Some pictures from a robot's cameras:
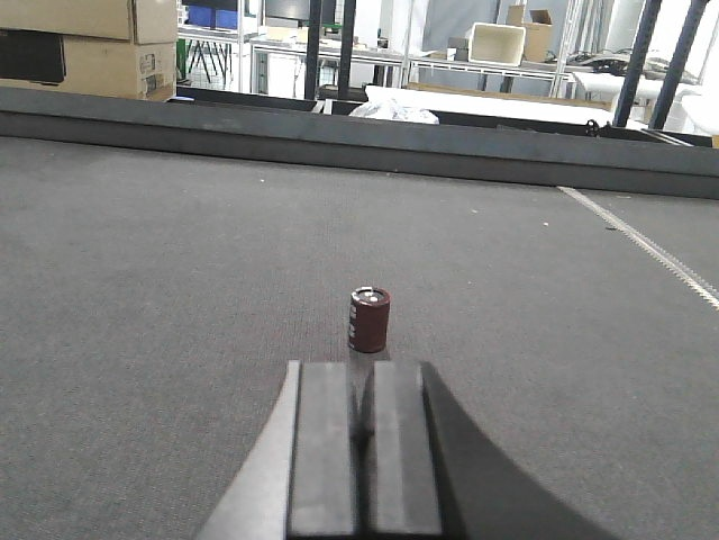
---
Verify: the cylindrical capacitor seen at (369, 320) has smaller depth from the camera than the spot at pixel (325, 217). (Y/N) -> Y
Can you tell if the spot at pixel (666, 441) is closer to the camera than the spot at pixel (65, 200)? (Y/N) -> Y
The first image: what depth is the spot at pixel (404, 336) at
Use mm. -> approx. 440 mm
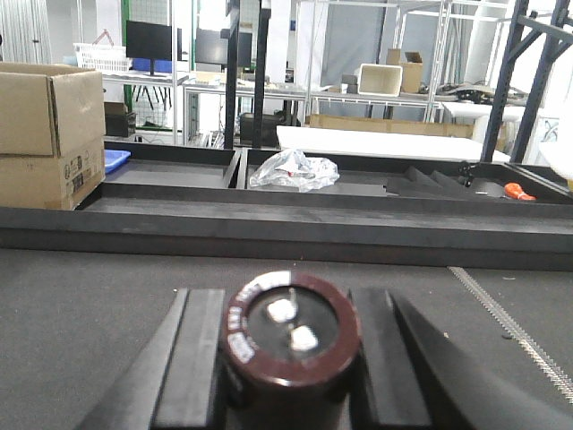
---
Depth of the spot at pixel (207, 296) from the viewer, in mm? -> approx. 104 mm
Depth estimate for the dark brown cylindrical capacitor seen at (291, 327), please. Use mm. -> approx. 88 mm
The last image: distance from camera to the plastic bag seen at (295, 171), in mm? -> approx. 1498 mm
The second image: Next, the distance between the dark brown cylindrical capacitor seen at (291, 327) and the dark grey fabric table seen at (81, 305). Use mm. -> approx. 624 mm
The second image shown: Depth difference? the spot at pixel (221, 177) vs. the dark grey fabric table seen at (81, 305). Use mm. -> approx. 921 mm
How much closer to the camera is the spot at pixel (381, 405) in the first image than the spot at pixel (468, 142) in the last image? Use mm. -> 2201 mm
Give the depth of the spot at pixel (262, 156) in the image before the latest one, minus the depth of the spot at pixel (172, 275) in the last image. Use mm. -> 184 mm
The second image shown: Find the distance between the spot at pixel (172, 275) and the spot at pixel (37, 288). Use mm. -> approx. 194 mm
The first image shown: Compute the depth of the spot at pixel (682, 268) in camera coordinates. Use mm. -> approx. 644 mm
